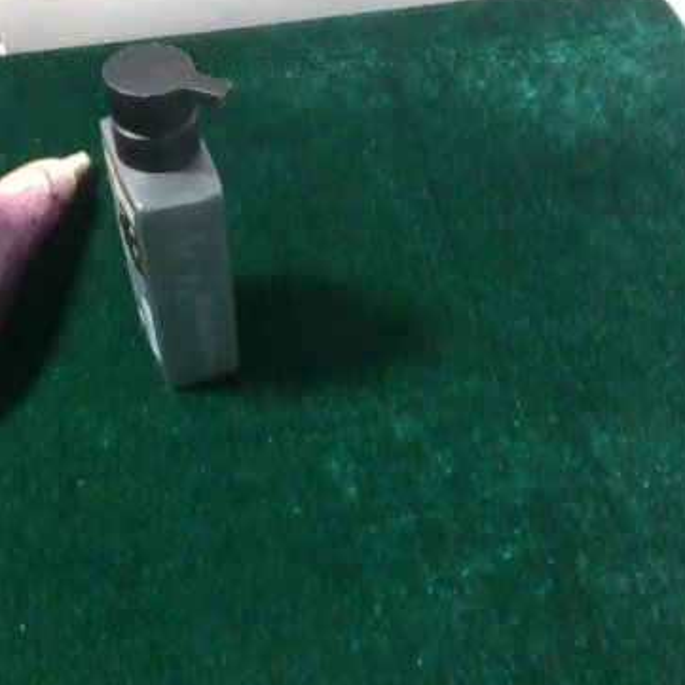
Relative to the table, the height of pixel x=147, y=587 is 0 mm.
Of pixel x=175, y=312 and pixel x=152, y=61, pixel x=152, y=61 is higher.
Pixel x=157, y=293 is 59 mm above the table.
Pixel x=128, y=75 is 139 mm above the table.
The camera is 378 mm above the table.
